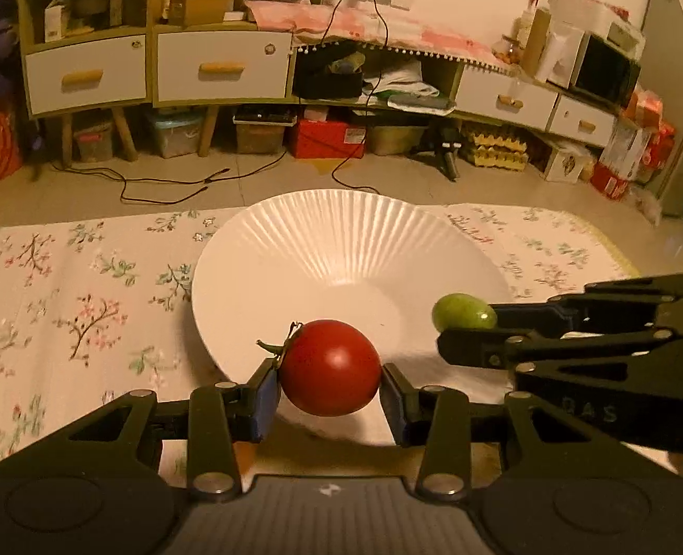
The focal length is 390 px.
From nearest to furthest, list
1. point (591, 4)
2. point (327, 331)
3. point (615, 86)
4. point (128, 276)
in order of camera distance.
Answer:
point (327, 331) < point (128, 276) < point (591, 4) < point (615, 86)

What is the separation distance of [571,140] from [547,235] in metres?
1.390

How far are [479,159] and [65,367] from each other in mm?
1426

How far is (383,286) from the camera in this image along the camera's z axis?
290mm

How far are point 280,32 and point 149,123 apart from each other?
1.519 feet

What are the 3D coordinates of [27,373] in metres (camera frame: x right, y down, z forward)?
(-0.199, 0.061, 0.183)

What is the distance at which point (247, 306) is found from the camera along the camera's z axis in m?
0.234

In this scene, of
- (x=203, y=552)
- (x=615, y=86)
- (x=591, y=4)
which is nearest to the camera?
(x=203, y=552)

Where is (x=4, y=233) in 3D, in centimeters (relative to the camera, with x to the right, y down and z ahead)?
(-30.7, -4.1, 25.5)

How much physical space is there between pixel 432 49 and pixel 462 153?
0.451 meters

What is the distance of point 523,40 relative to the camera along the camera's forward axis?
117.3cm

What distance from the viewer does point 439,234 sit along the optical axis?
30.3cm

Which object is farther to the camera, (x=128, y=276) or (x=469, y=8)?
(x=469, y=8)

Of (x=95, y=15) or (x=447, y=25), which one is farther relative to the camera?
(x=447, y=25)

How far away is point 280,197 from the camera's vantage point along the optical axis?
0.960 ft

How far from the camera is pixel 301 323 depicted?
9.96 inches

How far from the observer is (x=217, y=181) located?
100.4 centimetres

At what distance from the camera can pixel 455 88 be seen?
1.117 metres

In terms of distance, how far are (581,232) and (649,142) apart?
157.6cm

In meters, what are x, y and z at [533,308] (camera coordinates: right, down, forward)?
(0.096, 0.015, 0.178)

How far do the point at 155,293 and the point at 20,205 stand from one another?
955 millimetres

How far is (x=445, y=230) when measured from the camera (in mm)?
304
